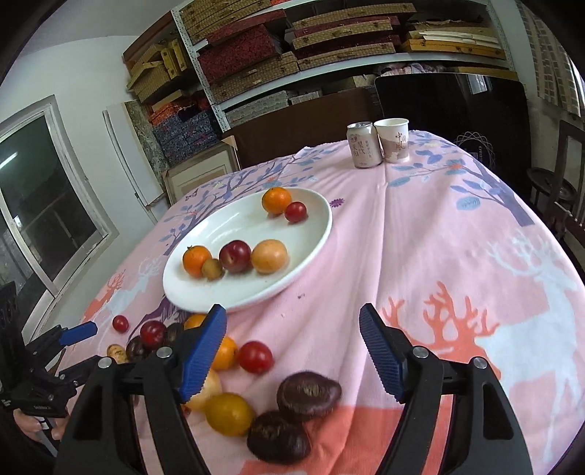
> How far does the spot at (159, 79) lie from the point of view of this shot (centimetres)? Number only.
102.4
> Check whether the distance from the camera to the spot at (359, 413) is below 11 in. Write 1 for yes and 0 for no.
1
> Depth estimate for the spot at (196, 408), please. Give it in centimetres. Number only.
13.9
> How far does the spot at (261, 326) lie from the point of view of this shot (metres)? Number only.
0.215
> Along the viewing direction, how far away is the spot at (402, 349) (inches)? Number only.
2.9
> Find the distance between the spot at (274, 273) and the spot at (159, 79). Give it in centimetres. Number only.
171.4
